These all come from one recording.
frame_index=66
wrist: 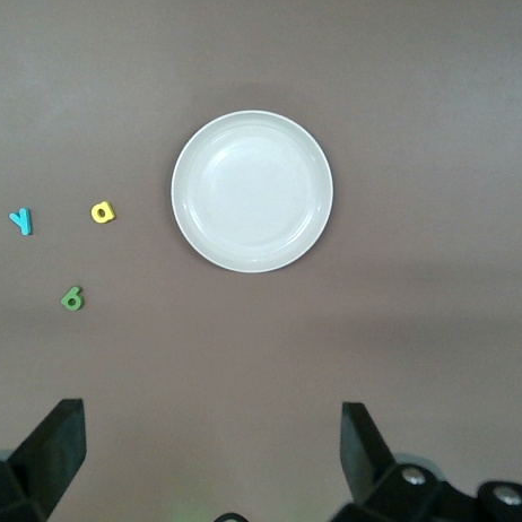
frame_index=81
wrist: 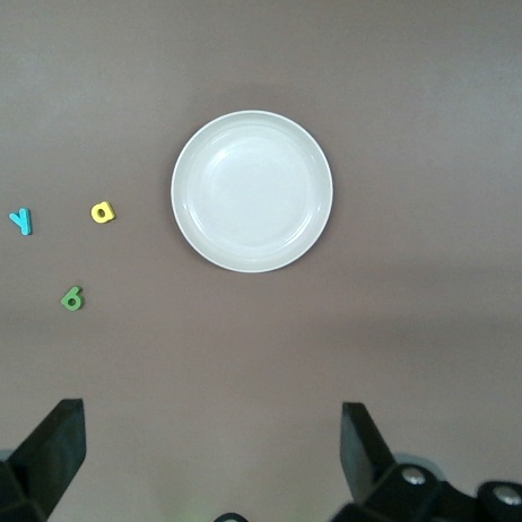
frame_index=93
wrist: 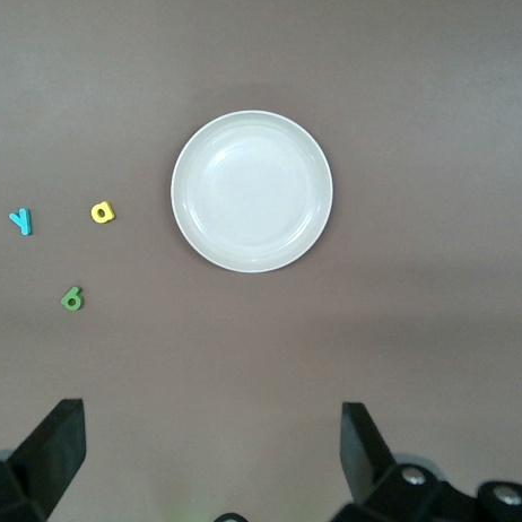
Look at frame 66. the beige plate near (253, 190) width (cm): 20.0
